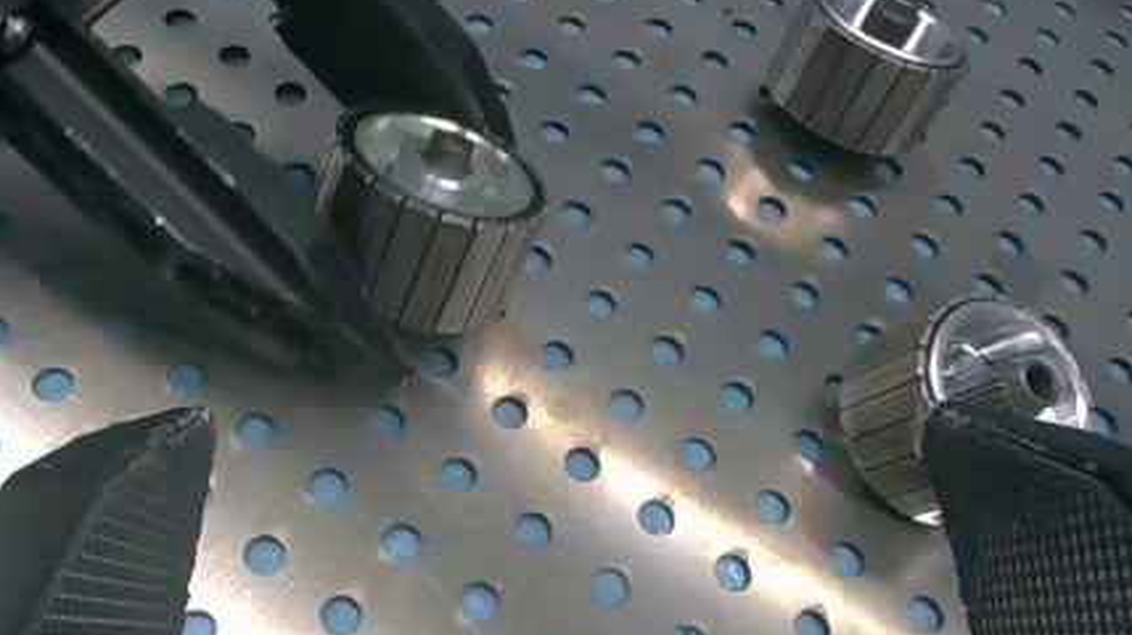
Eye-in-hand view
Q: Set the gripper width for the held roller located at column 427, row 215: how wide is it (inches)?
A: 1.5in
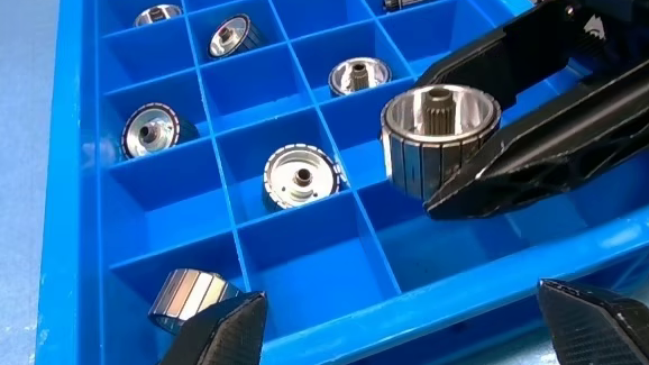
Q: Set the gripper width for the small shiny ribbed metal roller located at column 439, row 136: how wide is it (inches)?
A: 1.6in
